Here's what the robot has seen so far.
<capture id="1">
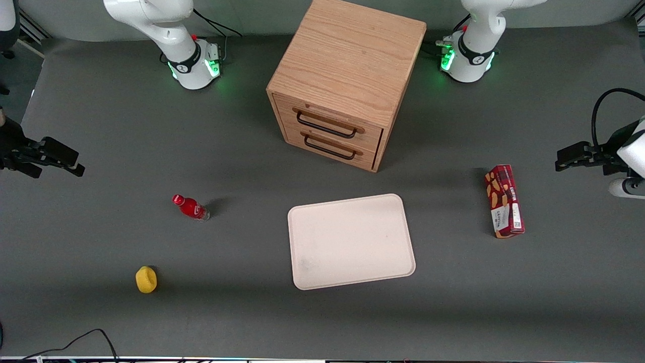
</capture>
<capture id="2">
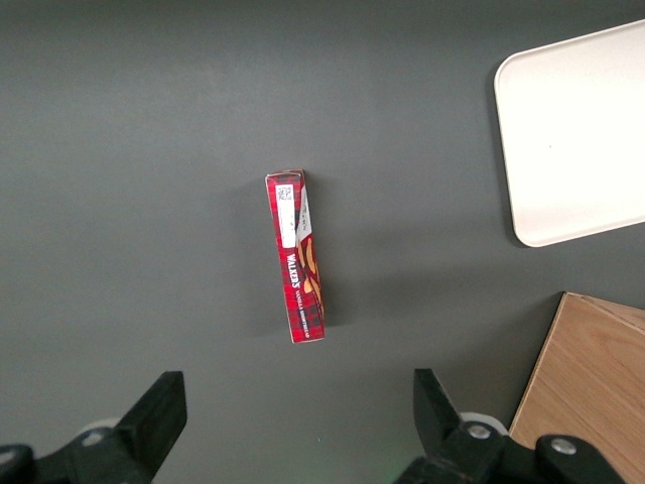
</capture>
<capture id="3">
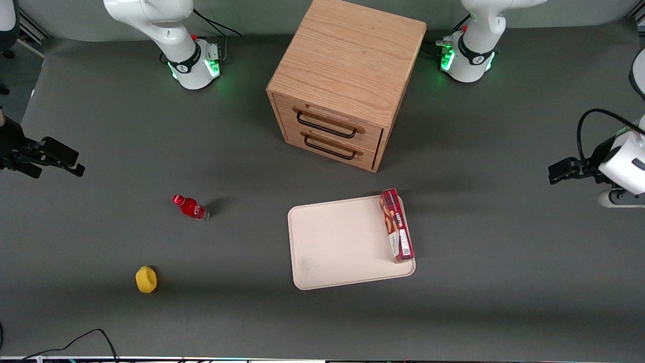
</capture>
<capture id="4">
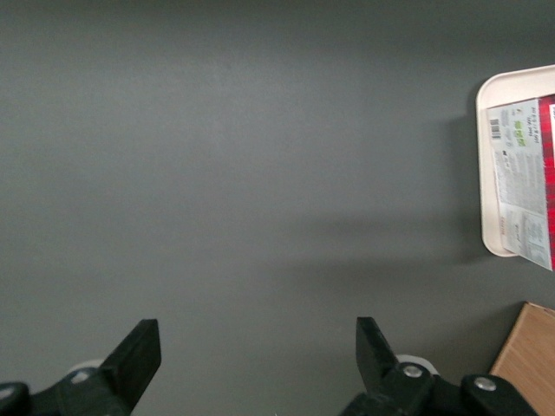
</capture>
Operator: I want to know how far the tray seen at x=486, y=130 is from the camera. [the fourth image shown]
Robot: Somewhere near 19.0 inches.
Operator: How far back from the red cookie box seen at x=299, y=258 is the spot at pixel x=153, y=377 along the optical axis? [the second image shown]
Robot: By about 5.5 inches.
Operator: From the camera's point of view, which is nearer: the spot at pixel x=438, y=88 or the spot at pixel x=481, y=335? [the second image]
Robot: The spot at pixel x=438, y=88 is the nearer one.
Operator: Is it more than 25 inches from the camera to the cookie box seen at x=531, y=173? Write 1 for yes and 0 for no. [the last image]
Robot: 0
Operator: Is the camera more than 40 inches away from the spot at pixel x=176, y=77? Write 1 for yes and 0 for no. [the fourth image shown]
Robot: 0
